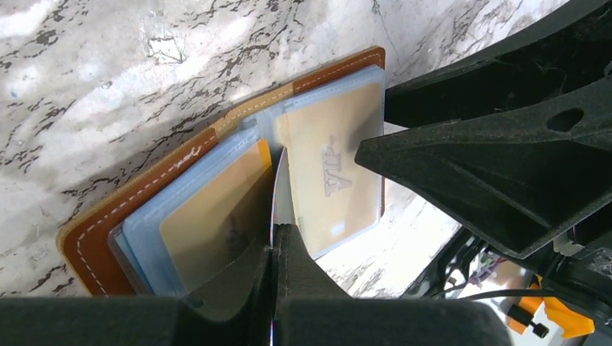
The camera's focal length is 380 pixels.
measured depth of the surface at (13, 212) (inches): 4.0
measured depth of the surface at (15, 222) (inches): 4.1
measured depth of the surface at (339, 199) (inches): 7.6
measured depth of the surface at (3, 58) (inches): 3.5
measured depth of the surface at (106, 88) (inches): 4.2
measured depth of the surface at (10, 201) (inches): 4.0
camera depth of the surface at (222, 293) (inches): 3.1
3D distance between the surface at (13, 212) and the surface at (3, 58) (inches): 1.6
